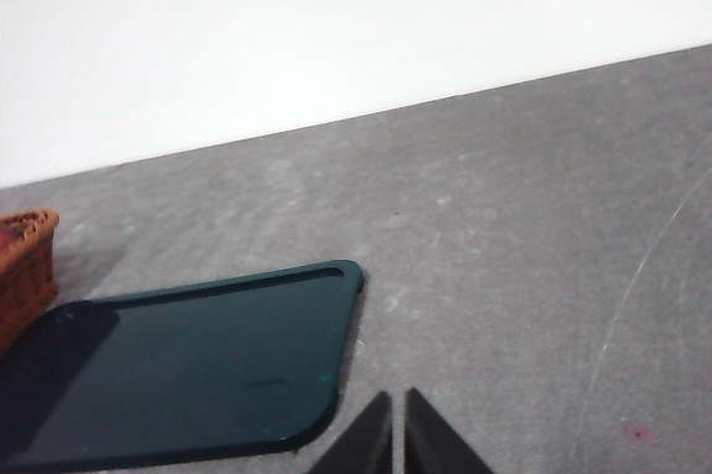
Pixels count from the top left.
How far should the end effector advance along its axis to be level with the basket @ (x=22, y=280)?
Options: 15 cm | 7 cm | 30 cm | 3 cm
30 cm
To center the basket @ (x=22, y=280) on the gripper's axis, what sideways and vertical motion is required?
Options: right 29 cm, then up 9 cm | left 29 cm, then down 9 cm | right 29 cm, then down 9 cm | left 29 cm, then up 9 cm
left 29 cm, then down 9 cm
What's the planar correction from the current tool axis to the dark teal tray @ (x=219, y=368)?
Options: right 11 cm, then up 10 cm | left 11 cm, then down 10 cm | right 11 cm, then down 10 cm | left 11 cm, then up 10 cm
left 11 cm, then down 10 cm
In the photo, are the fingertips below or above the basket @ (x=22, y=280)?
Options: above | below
below
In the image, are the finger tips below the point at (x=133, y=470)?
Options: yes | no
no
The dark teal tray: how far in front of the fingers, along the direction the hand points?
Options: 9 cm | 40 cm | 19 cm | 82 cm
19 cm
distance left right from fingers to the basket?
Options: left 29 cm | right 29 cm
left 29 cm
